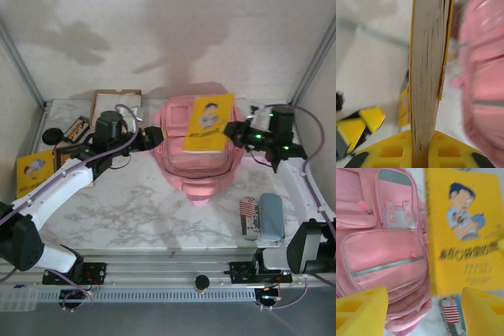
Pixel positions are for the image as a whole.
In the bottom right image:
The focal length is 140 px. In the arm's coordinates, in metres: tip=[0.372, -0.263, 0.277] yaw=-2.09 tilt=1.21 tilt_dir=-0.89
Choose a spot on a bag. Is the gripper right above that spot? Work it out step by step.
Bag: at (382, 248)
Where the gripper would land: (339, 315)
Gap right in the image ≈ 0.046 m
Gap up in the image ≈ 0.149 m
Image right, in the arm's axes = (cos(yaw), sin(yaw)) = (cos(-2.09), sin(-2.09)) = (-0.496, -0.868)
Image up, in the arm's axes = (-sin(yaw), cos(yaw)) = (0.868, -0.496)
Move = gap right · image right + gap up · image up = 0.046 · (-0.496, -0.868) + 0.149 · (0.868, -0.496) = (0.107, -0.114) m
Goal = tip + move = (0.372, -0.263) + (0.107, -0.114) = (0.479, -0.377) m
Length of the move = √(0.107² + (-0.114)²) = 0.156 m
Lined up (within 0.02 m)? 0.156 ≥ 0.02, so no
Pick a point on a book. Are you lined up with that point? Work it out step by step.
Book: at (466, 234)
Where the gripper would land: (339, 315)
Gap right in the image ≈ 0.098 m
Gap up in the image ≈ 0.111 m
Image right, in the arm's axes = (cos(yaw), sin(yaw)) = (cos(-2.09), sin(-2.09)) = (-0.496, -0.868)
Image up, in the arm's axes = (-sin(yaw), cos(yaw)) = (0.868, -0.496)
Move = gap right · image right + gap up · image up = 0.098 · (-0.496, -0.868) + 0.111 · (0.868, -0.496) = (0.048, -0.140) m
Goal = tip + move = (0.372, -0.263) + (0.048, -0.140) = (0.420, -0.403) m
Length of the move = √(0.048² + (-0.140)²) = 0.148 m
Lined up (within 0.02 m)? 0.148 ≥ 0.02, so no
